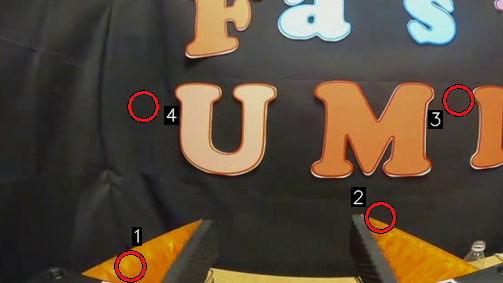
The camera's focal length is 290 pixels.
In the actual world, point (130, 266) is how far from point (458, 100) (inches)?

Close to 33.4 inches.

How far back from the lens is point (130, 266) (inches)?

It's roughly 4.1 inches from the lens.

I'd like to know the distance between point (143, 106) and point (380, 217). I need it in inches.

Straight line: 32.1 inches.

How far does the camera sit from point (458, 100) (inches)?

I'd say 25.6 inches.

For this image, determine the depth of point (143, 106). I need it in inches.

About 34.7 inches.

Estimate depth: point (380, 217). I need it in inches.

I'd estimate 29.1 inches.

